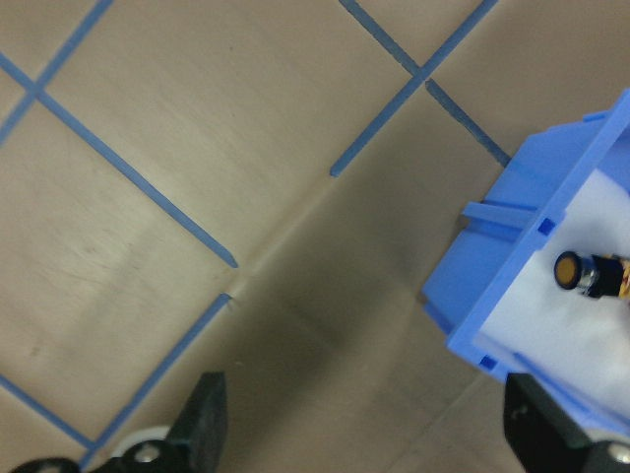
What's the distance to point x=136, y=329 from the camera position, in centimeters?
Its depth is about 44.0 centimeters.
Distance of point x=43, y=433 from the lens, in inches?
Somewhere near 17.7 inches.
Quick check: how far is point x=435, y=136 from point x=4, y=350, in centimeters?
About 46.0 centimeters, straight-line.
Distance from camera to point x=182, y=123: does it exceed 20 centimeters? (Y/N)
Y
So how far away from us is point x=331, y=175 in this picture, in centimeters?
Roughly 42.1 centimeters.
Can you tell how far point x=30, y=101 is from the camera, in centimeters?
Approximately 41.0 centimeters.
